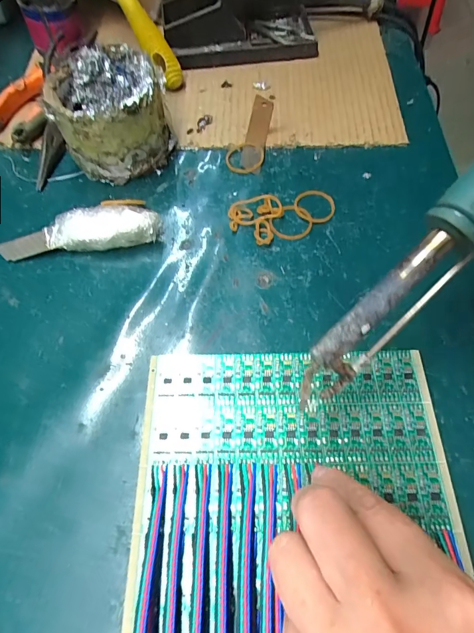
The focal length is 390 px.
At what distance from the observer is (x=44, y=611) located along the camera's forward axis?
184 mm

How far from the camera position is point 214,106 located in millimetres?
348

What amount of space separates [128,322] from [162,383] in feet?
0.166

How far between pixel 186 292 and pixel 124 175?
121 mm

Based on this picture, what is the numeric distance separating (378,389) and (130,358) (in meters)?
0.153

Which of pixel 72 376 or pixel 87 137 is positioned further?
pixel 87 137

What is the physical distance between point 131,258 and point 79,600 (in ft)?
0.680

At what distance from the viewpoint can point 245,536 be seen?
19.5cm

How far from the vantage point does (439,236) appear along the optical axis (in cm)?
17.7

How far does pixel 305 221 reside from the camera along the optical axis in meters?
0.290

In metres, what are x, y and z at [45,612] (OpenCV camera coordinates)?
(-0.091, 0.141, 0.184)

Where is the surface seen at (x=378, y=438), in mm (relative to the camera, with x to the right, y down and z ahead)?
(79, 68, 214)

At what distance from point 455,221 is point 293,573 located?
0.524 ft

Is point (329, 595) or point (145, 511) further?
point (145, 511)

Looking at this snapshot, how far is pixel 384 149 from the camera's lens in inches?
12.65

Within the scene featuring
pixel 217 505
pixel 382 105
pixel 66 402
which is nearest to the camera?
pixel 217 505

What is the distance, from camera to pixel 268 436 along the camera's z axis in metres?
0.217

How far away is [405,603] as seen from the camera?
0.119 meters

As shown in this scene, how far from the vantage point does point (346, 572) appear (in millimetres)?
128

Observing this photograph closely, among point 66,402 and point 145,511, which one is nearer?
point 145,511

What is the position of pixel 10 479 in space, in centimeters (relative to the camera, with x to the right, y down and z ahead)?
(-12.4, 8.9, 21.1)

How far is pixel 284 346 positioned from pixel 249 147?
0.182 metres

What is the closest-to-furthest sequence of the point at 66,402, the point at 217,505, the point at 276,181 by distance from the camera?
1. the point at 217,505
2. the point at 66,402
3. the point at 276,181
